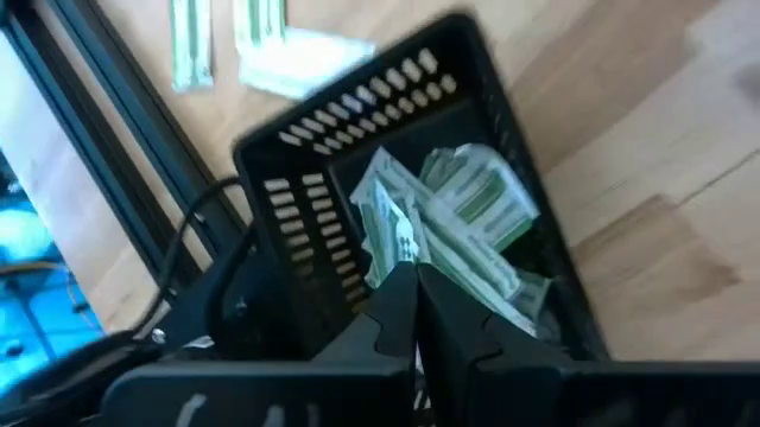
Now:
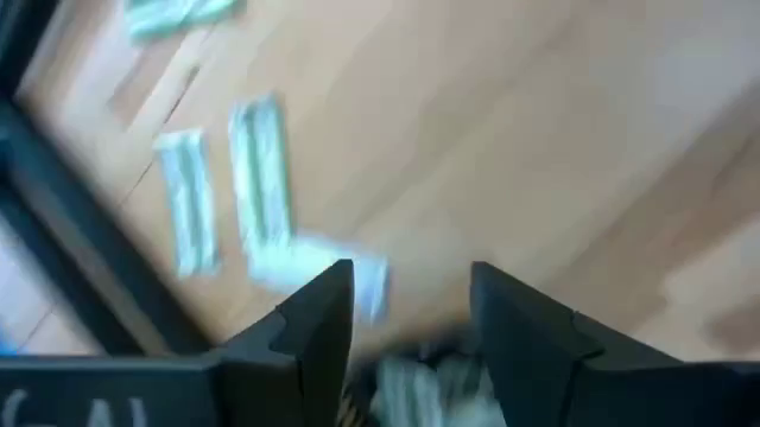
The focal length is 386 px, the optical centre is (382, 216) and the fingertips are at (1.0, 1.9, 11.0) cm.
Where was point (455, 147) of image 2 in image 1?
out of view
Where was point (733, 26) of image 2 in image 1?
out of view
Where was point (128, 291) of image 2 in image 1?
[129, 117]
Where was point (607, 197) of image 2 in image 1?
out of view
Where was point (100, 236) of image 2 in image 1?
[102, 48]
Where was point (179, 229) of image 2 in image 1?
[178, 32]
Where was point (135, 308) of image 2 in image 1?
[135, 136]
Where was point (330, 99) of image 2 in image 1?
out of view
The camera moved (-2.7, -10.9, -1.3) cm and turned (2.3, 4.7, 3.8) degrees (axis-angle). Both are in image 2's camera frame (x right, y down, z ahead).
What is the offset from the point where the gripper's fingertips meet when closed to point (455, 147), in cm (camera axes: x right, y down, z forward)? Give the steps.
Match in image 1: out of view, so can't triangulate
Depth ≈ 19.6 cm
Right of the camera = (x - centre x) × depth / focal length = (455 - 382) × 19.6 / 386 = 3.7 cm
Down from the camera = (y - centre y) × depth / focal length = (147 - 216) × 19.6 / 386 = -3.5 cm
From the fingertips = (right, down, depth) - fingertips = (3.7, -3.5, 19.6) - (1.0, 1.9, 11.0) = (2.7, -5.4, 8.6) cm
Between the fingers? no
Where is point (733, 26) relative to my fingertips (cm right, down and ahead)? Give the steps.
Match in image 1: out of view, so can't triangulate
Depth ≈ 15.3 cm
Right of the camera = (x - centre x) × depth / focal length = (733 - 382) × 15.3 / 386 = 13.9 cm
Down from the camera = (y - centre y) × depth / focal length = (26 - 216) × 15.3 / 386 = -7.5 cm
From the fingertips = (right, down, depth) - fingertips = (13.9, -7.5, 15.3) - (1.0, 1.9, 11.0) = (12.9, -9.4, 4.3) cm
Between the fingers? no
